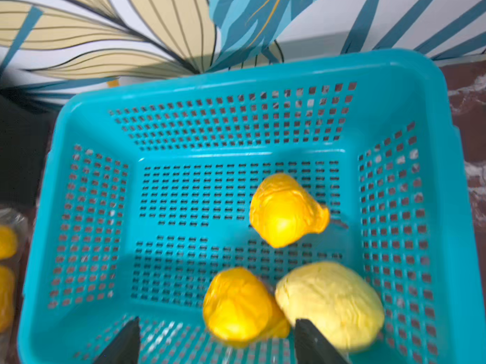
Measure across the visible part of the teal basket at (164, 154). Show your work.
Physical size: about 35.9 cm
Edges: (35, 230), (472, 230)
Apparent size = 472 - 35 = 437 px
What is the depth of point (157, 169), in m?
0.338
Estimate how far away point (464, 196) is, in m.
0.153
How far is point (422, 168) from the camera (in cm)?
17.2
